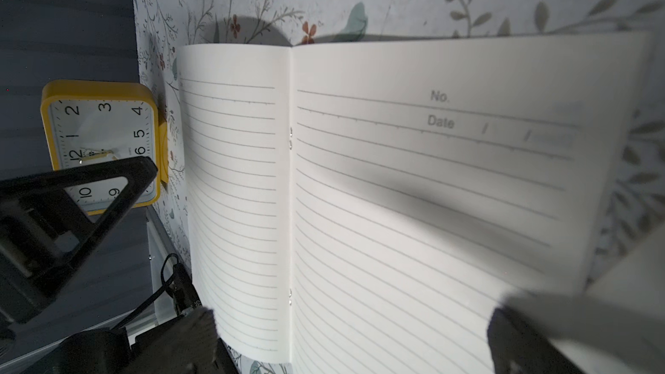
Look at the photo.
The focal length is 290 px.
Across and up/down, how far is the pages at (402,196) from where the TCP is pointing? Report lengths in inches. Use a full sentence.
To face the pages at (402,196) head-on, the hand should translate 0.7 inches right and 0.9 inches up.
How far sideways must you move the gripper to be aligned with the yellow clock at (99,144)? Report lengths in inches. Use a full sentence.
Lining my fingers up with the yellow clock at (99,144) takes a sideways move of 11.6 inches left.
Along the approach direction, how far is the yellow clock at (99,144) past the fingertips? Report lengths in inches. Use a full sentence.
Only counting the approach direction, the yellow clock at (99,144) is forward of the fingertip plane by 9.3 inches.
